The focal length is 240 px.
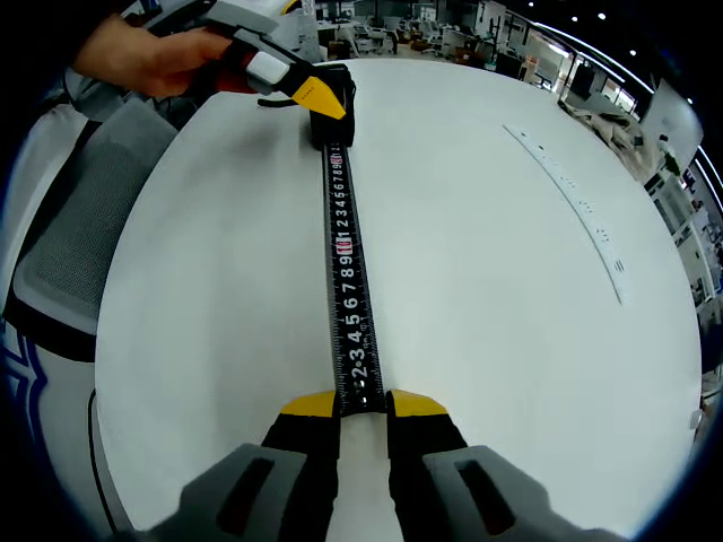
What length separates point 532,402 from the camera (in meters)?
0.117

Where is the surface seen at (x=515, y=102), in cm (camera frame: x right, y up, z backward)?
(33.2, 39.1, -34.1)

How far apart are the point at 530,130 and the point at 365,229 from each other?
1.203 feet

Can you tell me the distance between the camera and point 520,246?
0.170 meters

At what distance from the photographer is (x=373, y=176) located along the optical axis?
203 mm

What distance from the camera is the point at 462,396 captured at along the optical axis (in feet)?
0.408

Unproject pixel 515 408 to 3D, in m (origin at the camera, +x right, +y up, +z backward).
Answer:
(0.098, -0.085, -0.117)

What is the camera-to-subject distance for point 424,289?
155 millimetres

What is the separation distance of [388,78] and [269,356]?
501 millimetres

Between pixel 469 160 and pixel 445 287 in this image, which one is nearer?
pixel 445 287

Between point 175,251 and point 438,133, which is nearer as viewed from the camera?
point 175,251

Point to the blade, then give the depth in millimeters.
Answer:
(345, 271), 148 millimeters

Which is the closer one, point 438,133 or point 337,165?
point 337,165

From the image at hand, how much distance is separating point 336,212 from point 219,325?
0.118m

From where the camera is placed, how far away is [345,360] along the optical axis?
116 millimetres

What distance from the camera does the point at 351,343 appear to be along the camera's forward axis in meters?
0.121

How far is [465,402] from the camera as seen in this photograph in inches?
4.83

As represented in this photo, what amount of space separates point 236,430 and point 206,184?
248mm
